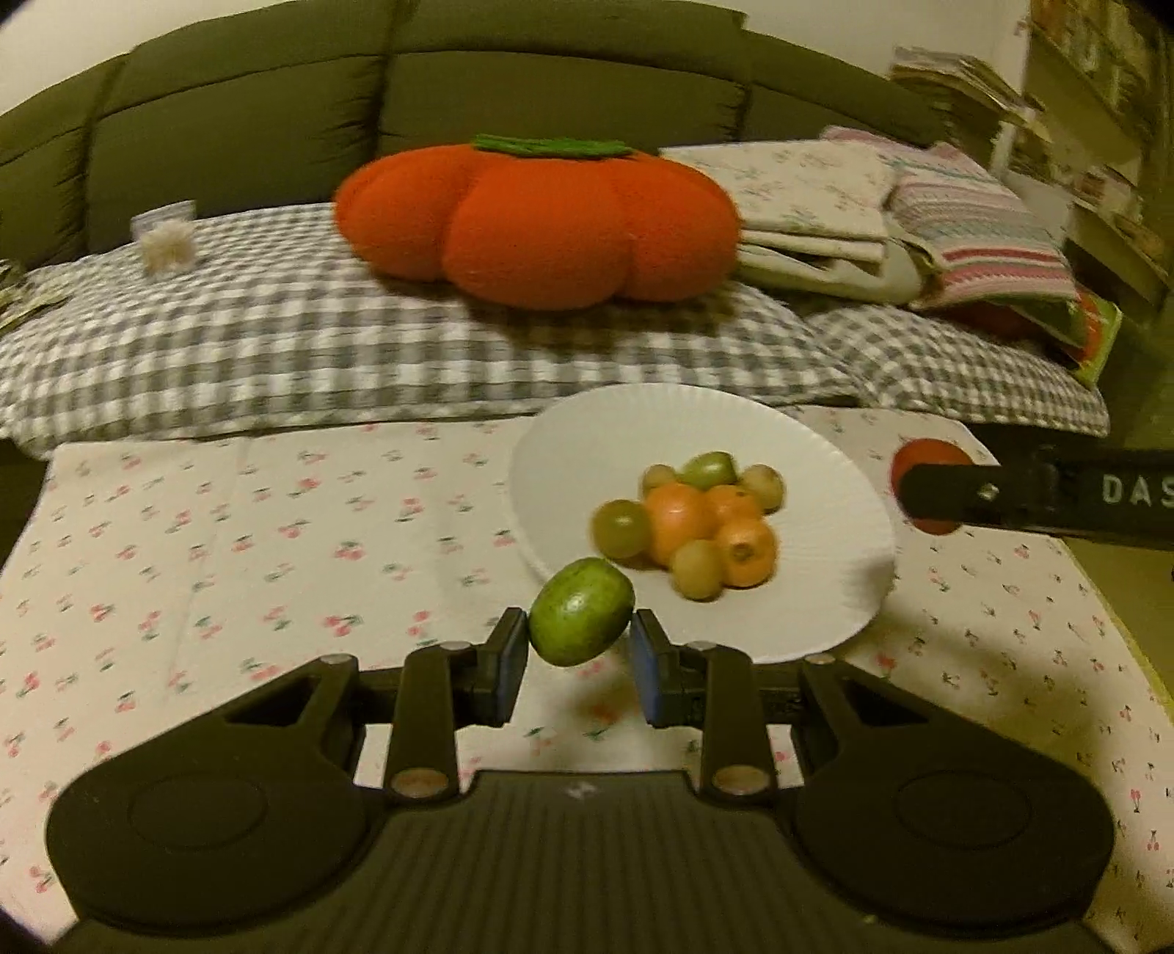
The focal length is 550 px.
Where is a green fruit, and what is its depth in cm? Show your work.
Location: (585, 604)
Edges: (538, 654), (621, 571)
Size in pixels = sqrt((621 - 538)^2 + (654 - 571)^2) = 117 px
True size ≈ 3.2 cm
Depth = focal length * true size / size in pixels = 550 * 3.2 / 117 = 15.0 cm
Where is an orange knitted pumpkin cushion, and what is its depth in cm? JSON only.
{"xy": [527, 223], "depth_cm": 32.2}
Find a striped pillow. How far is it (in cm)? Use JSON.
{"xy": [988, 249], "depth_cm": 48.4}
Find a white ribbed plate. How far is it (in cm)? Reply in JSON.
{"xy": [585, 452], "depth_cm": 31.2}
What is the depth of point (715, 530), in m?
0.26
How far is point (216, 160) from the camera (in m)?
0.59
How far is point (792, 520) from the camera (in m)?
0.30
